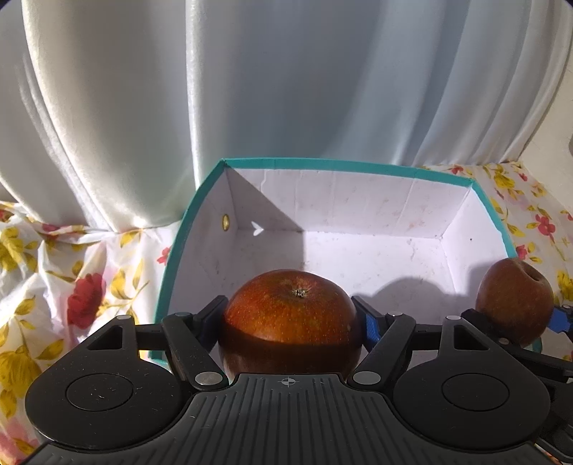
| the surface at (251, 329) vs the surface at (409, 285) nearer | surface at (251, 329) |
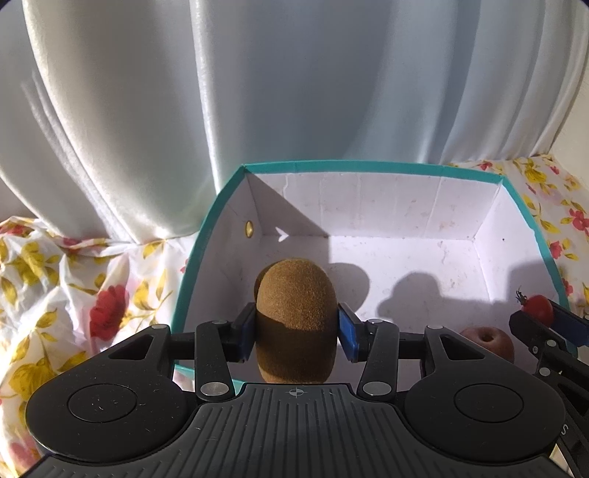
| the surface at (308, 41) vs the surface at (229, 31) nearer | surface at (229, 31) |
